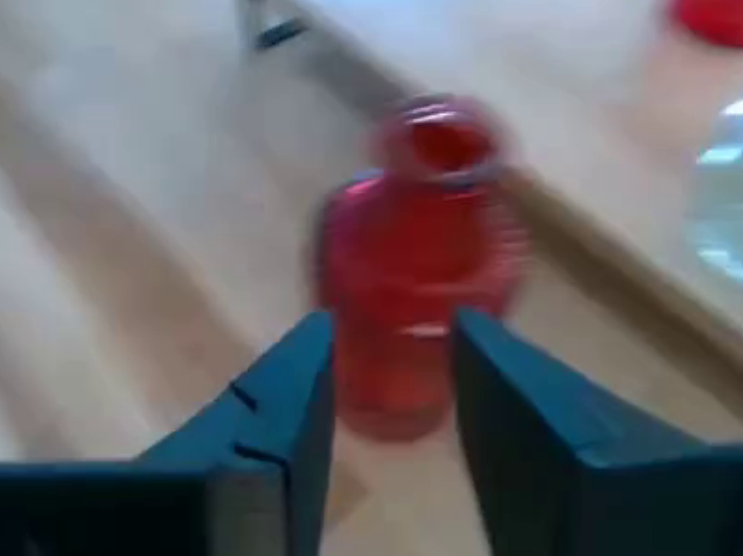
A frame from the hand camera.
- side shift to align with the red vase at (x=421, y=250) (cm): right by 0.8
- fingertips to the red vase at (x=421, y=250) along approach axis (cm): 2.7
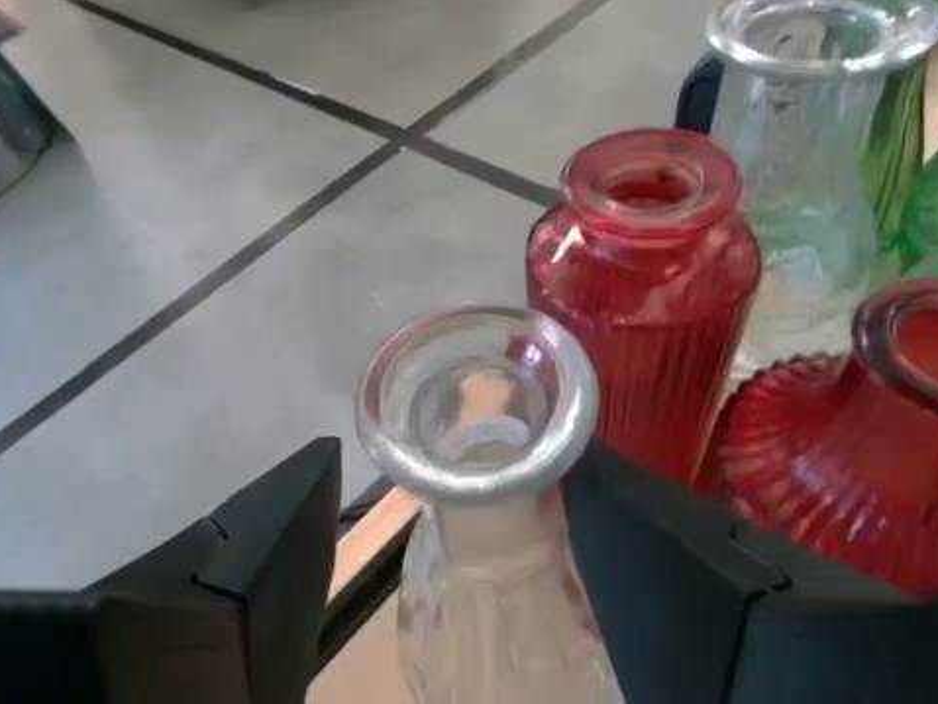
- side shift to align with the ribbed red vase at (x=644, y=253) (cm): right by 3.8
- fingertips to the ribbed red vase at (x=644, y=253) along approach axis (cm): 2.9
